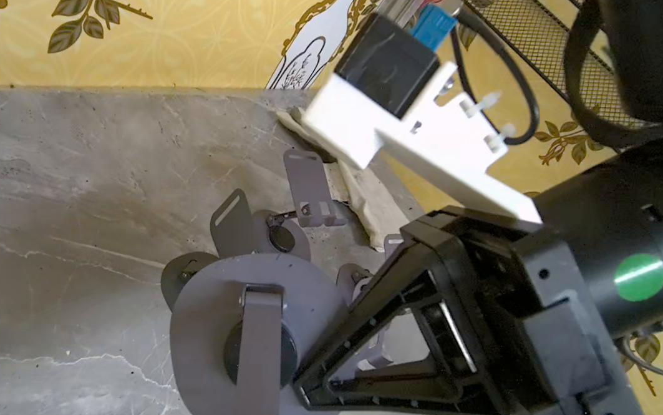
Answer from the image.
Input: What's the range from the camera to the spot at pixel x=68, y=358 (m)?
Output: 0.262 m
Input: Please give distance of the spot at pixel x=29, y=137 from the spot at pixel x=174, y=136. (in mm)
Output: 160 mm
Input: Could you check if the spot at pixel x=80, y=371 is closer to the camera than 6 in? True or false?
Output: False
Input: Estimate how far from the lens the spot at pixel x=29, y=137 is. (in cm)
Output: 35.0 cm
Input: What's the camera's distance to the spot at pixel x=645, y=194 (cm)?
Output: 15.7 cm
